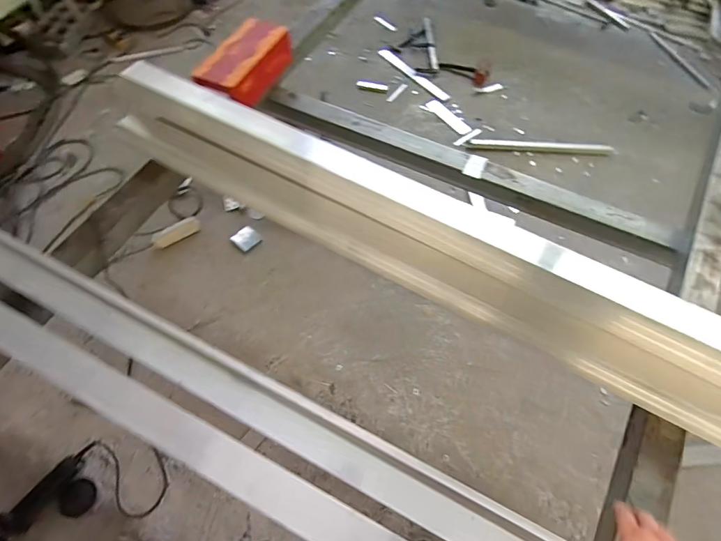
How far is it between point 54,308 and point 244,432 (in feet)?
2.011

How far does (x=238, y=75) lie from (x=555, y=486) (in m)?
1.563

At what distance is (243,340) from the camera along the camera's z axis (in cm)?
139.4

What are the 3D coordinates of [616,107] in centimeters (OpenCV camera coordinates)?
(126.8, -81.1, 202.0)

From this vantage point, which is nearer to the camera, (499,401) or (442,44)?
(499,401)

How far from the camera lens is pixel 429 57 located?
220.0 centimetres

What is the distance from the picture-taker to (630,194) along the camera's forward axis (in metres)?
1.718

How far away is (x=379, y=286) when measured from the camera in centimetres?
146.3

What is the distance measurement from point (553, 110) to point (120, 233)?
6.451ft

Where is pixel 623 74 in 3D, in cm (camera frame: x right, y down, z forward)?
(139.4, -103.6, 215.7)

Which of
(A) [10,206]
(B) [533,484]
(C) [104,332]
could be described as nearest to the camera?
(C) [104,332]

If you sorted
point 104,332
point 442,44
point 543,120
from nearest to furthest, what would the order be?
point 104,332, point 543,120, point 442,44

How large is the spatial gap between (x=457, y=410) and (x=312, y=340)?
51.5cm

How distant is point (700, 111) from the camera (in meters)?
1.917

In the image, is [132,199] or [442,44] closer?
[132,199]

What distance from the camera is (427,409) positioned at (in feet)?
4.218

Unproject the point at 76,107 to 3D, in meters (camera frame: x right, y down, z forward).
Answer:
(-1.296, -0.746, 1.857)

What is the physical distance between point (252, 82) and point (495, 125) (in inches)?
46.56

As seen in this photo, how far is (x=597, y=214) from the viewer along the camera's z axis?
1.225 meters

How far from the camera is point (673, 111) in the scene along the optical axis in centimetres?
195.3

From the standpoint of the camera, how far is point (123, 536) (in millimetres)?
1115

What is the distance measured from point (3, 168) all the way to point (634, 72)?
10.028ft
